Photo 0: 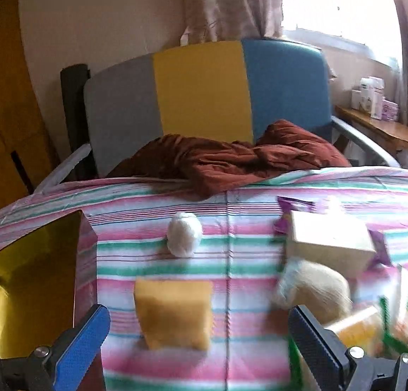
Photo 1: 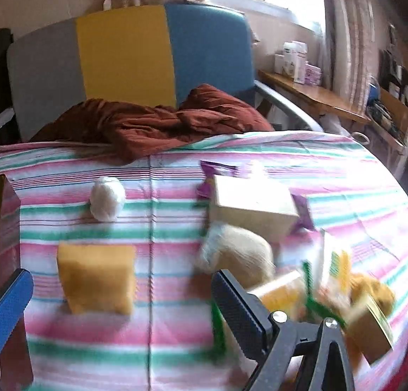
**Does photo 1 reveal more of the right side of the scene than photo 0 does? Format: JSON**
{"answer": "yes"}

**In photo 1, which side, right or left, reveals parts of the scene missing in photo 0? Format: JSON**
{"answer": "right"}

